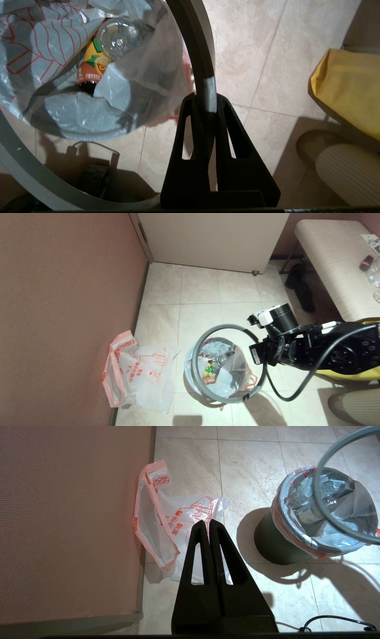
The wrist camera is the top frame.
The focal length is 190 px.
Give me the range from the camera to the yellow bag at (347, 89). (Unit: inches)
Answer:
19.2 in
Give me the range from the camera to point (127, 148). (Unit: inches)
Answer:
23.7 in
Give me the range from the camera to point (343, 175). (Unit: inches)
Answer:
19.6 in
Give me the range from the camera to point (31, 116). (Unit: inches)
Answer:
9.6 in
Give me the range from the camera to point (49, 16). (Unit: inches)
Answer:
10.9 in
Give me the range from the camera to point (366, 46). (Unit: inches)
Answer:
22.7 in
